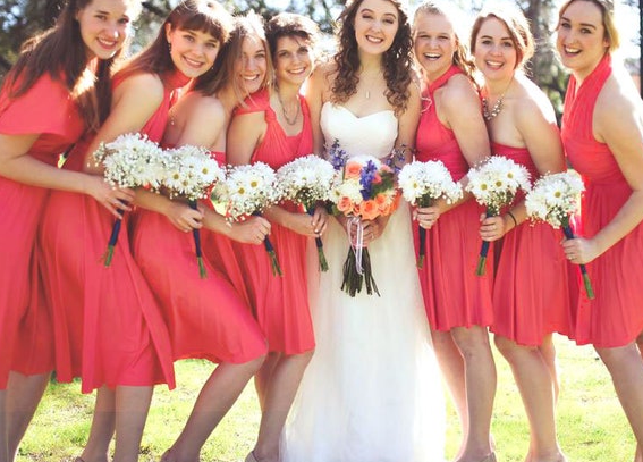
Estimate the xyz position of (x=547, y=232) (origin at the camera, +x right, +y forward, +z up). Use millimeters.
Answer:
(1291, 4766, -6)

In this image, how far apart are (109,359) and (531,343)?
2.29 m

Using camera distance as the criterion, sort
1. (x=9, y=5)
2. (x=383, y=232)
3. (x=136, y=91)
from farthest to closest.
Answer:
(x=9, y=5)
(x=383, y=232)
(x=136, y=91)

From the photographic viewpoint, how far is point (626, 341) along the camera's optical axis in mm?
4358

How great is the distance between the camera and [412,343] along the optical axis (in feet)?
17.0

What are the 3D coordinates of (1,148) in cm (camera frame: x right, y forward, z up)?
(-155, 403, 40)

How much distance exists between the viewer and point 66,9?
4249mm

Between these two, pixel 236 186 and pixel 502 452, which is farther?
pixel 502 452

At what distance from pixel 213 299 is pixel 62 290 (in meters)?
0.77

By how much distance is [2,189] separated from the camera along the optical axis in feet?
13.6

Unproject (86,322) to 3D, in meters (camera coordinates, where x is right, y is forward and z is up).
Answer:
(-1.18, 4.18, -0.46)

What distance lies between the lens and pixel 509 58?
188 inches

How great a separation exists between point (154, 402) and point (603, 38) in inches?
167

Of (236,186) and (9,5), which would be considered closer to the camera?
(236,186)

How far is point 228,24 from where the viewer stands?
4.69 metres

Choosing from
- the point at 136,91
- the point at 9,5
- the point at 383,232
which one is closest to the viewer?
the point at 136,91

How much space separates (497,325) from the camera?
4789mm

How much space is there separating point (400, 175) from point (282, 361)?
50.4 inches

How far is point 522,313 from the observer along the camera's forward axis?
185 inches

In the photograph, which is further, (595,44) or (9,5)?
(9,5)

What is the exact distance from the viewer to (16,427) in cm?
448

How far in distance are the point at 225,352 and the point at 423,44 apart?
2.24 metres

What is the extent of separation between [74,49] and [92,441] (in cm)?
211
